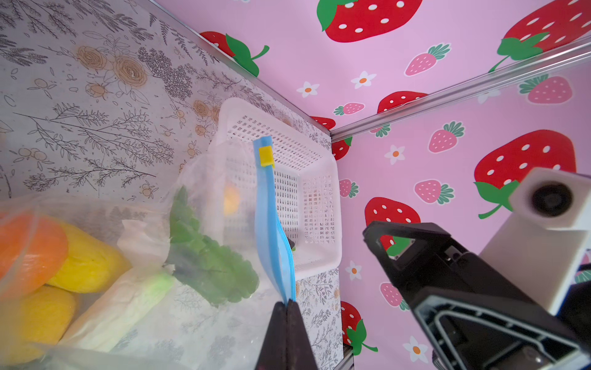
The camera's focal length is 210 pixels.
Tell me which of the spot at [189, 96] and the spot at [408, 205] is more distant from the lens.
spot at [408, 205]
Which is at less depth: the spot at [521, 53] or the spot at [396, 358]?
spot at [521, 53]
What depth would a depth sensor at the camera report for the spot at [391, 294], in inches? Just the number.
25.8
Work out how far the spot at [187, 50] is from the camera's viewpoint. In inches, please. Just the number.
14.7
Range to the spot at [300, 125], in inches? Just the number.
24.8
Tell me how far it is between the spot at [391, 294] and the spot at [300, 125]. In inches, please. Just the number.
22.6
